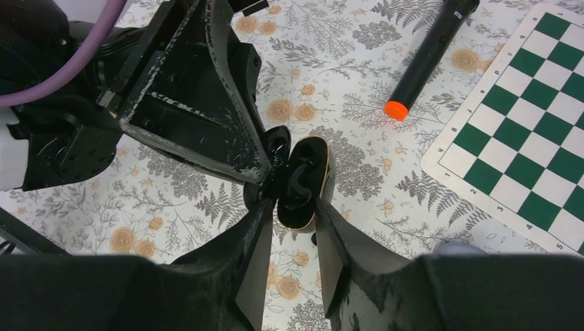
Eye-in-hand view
the spot at pixel 408,302 or the spot at pixel 143,40 nearer to camera
spot at pixel 408,302

the spot at pixel 3,118 or the spot at pixel 132,250 nearer to camera
spot at pixel 3,118

If I'm looking through this camera, how far away is the spot at pixel 317,311? Answer in centimetres. Round it. Digits only.
37

